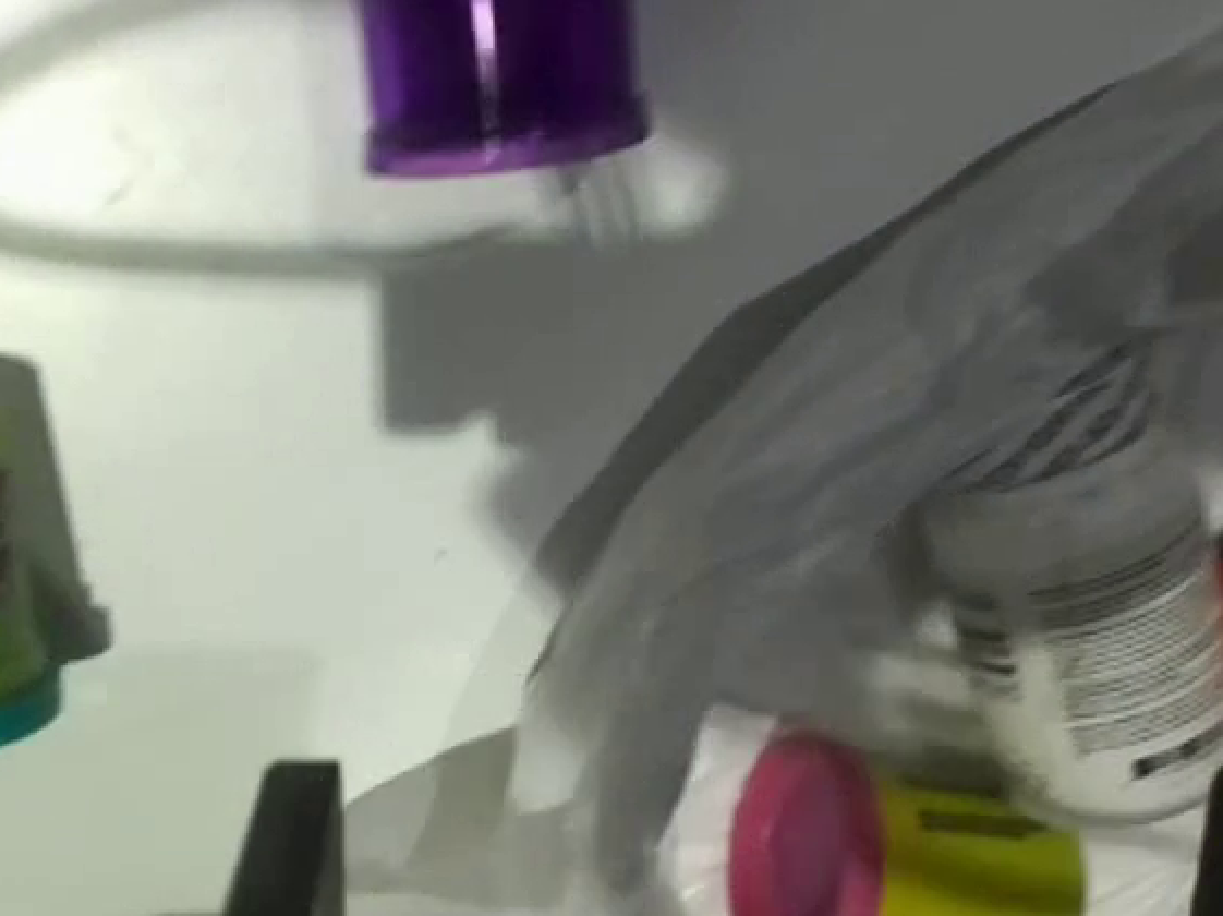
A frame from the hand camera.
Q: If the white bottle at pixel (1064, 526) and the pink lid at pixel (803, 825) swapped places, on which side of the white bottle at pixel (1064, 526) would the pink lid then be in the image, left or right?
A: Right.
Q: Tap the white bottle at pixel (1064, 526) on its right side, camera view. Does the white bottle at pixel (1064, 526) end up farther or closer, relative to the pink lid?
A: Closer.
